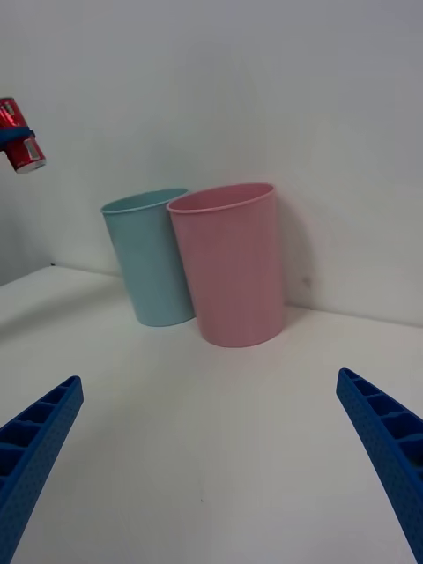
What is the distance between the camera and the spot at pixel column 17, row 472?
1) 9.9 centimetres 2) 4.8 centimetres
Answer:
1)
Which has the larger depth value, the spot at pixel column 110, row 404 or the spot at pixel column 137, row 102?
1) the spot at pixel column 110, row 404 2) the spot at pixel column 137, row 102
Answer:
2)
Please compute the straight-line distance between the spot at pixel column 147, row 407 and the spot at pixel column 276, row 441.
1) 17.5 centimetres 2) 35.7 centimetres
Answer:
1)
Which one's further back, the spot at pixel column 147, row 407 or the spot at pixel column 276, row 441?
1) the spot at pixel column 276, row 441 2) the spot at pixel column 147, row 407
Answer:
2)
